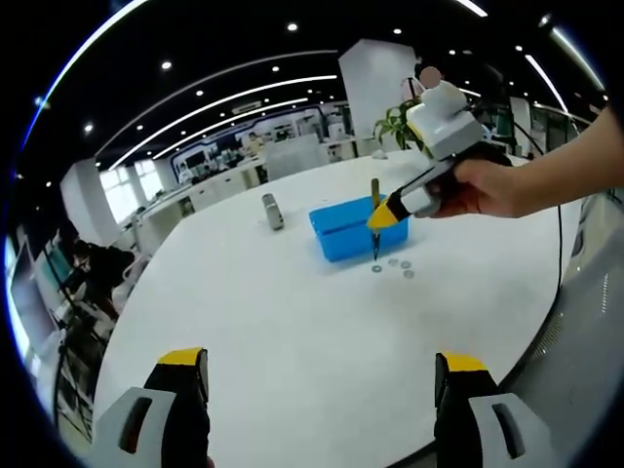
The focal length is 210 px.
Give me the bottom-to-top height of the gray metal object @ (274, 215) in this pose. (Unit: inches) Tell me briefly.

It's 2.7 inches tall.

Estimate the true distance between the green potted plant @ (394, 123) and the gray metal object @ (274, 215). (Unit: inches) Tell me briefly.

Close to 23.1 inches.

